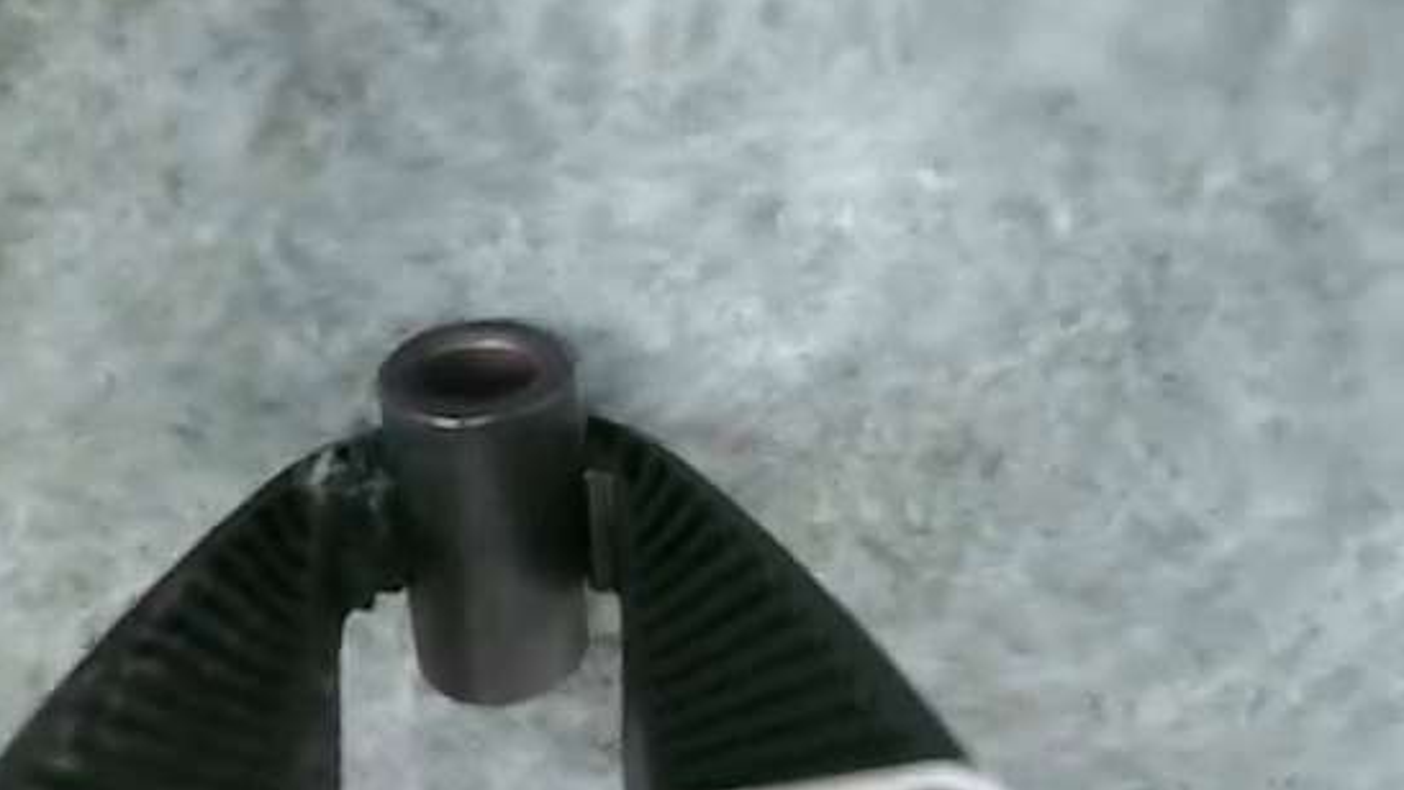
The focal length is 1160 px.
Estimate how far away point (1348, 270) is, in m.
0.11
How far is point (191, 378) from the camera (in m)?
0.11
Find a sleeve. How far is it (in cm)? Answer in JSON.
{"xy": [483, 552], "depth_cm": 10.8}
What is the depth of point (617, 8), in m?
0.10
